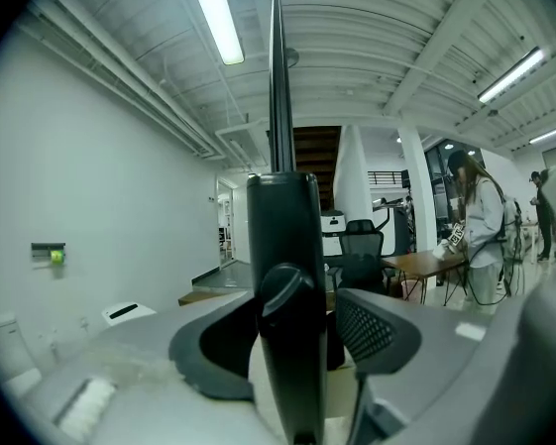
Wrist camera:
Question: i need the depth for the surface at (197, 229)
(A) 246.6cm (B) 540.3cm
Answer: A

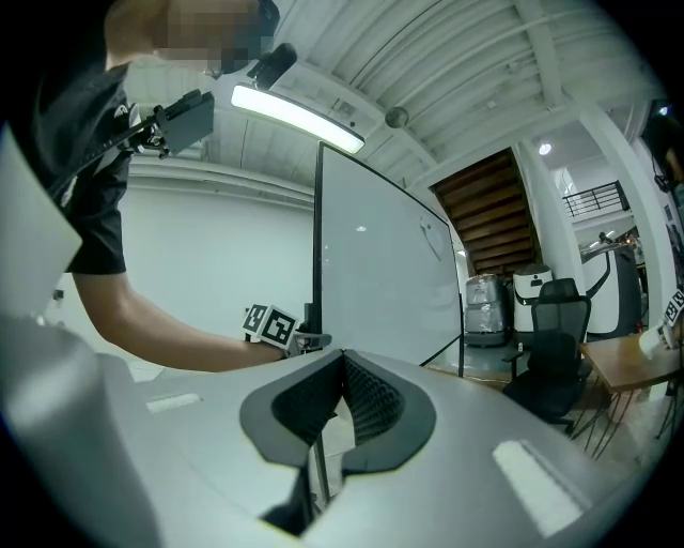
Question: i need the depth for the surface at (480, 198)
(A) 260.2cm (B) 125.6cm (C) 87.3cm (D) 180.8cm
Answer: D

